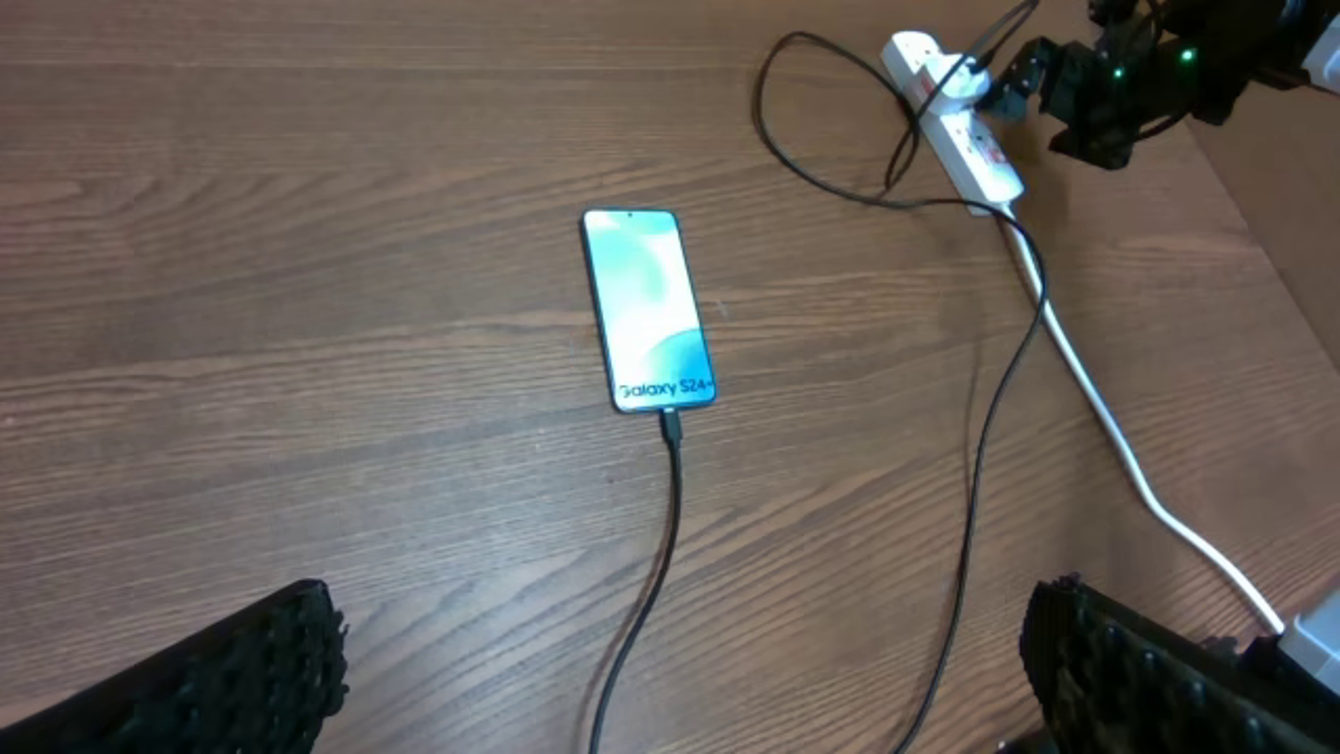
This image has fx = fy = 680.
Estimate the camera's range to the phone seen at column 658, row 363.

47.6 cm

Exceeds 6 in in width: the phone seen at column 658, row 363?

no

